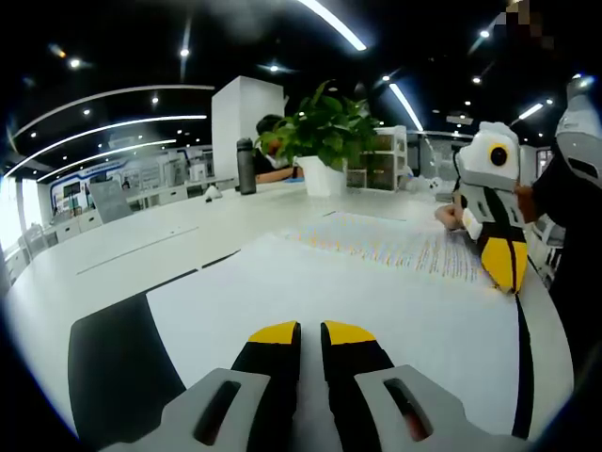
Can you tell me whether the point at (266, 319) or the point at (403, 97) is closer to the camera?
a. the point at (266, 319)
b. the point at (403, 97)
a
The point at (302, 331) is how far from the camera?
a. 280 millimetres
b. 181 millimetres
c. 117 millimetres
c
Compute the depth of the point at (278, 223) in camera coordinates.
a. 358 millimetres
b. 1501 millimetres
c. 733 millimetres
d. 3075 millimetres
a
